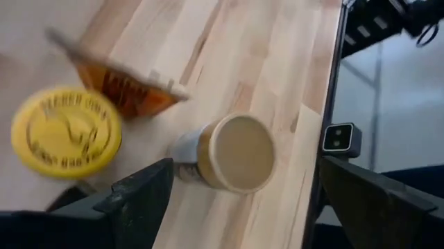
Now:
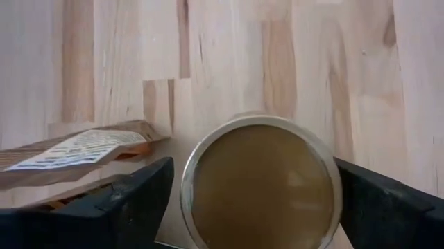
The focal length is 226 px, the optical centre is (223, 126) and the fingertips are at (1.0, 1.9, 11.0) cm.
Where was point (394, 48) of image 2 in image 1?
[293, 134]
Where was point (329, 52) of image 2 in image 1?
[265, 121]
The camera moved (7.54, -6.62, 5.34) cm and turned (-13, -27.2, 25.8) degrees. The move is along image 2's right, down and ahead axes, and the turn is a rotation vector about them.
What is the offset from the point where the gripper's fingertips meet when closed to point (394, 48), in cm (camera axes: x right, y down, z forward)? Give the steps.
In image 1: (293, 134)
Lens distortion: small
Corrected for the turn = (293, 134) rotated by (13, 27.2, -25.8) degrees = (427, 3)
Shift in y = 3 - 48 = -45 px
Pixels from centre = 3 - 126 = -123 px
Depth = (focal length × move down - pixels from centre × move ahead) / shift = (226 × (-6.62) - (-123) × 5.34) / (-45) = (-1496.12 - (-656.82)) / (-45) = -839.3 / (-45) = 18.7 cm
Right of the camera ≈ 14.4 cm
Down from the camera ≈ -6.6 cm
From the fingertips = (right, down, depth) - fingertips = (14.4, -6.6, 18.7) - (1.0, 1.9, 11.0) = (13.4, -8.5, 7.7) cm
Between the fingers? no
